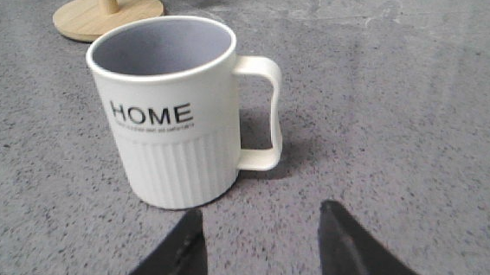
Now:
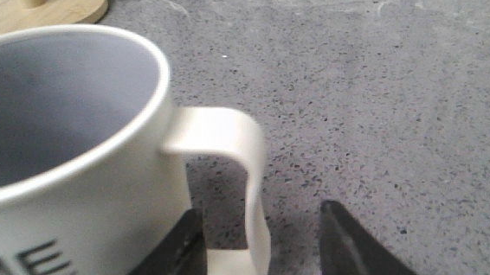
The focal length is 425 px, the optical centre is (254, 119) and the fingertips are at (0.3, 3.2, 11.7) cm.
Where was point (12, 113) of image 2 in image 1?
[144, 63]
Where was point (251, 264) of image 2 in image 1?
[271, 152]
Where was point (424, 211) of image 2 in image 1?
[377, 140]
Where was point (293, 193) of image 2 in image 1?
[296, 130]
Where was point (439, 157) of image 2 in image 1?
[392, 114]
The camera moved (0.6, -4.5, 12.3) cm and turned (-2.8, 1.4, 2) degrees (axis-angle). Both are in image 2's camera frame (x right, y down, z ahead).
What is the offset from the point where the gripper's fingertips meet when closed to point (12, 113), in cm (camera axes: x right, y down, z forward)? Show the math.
In image 1: (144, 63)
Lens distortion: small
With the camera's turn undone = (144, 63) rotated by (2.8, -1.4, -2) degrees = (130, 45)
Shift in x = 130 - 12 = 118 px
Pixels from centre = 130 - 254 = -124 px
Depth = (focal length · move right - pixels from centre · move ahead) / shift = (425 · 0.6 - (-124) · 12.3) / 118 = (255 - (-1525.2)) / 118 = 1780.2 / 118 = 15.1 cm
Right of the camera = (x - centre x) · depth / focal length = (12 - 254) · 15.1 / 425 = -8.6 cm
Down from the camera = (y - centre y) · depth / focal length = (113 - 119) · 15.1 / 425 = -0.2 cm
From the fingertips = (right, down, depth) - fingertips = (-8.6, -0.2, 15.1) - (0.3, 3.2, 11.7) = (-8.9, -3.4, 3.4) cm
If I closed now, would that point be between the fingertips? no
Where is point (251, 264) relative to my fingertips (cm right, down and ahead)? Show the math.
In image 1: (271, 152)
Lens distortion: small
With the camera's turn undone = (271, 152) rotated by (2.8, -1.4, -2) degrees = (261, 131)
Shift in y = 131 - 264 = -133 px
Pixels from centre = 131 - 119 = 12 px
Depth = (focal length · move down - pixels from centre · move ahead) / shift = (425 · (-4.5) - 12 · 12.3) / (-133) = (-1912.5 - 147.6) / (-133) = -2060.1 / (-133) = 15.5 cm
Right of the camera = (x - centre x) · depth / focal length = (251 - 254) · 15.5 / 425 = -0.1 cm
Down from the camera = (y - centre y) · depth / focal length = (264 - 119) · 15.5 / 425 = 5.3 cm
From the fingertips = (right, down, depth) - fingertips = (-0.1, 5.3, 15.5) - (0.3, 3.2, 11.7) = (-0.4, 2.1, 3.8) cm
If I closed now, would that point be between the fingertips? no
